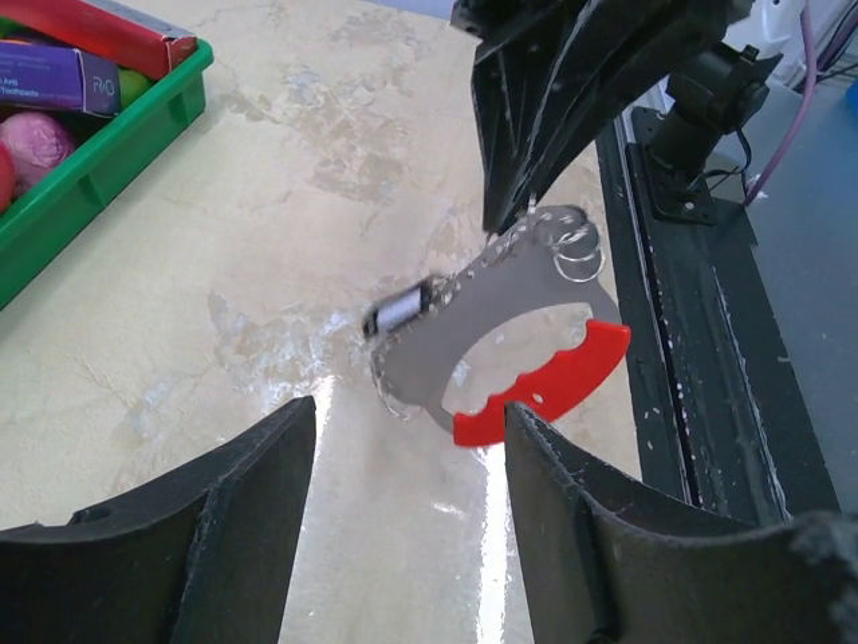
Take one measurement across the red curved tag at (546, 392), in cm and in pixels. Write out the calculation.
Physical size ≈ 2.7 cm
Edge pixels: (532, 372), (562, 414)
Size in the image = √((562 − 532)² + (414 − 372)²) = 52 px
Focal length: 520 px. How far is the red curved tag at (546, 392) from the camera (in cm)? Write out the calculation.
Depth = focal length × physical size / size in the image = 520 × 2.7 / 52 = 27.0 cm
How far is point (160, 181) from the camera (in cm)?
45.8
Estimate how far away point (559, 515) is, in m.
0.087
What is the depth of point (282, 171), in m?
0.492
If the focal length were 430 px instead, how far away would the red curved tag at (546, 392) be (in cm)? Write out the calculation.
Depth = focal length × physical size / size in the image = 430 × 2.7 / 52 = 22.3 cm
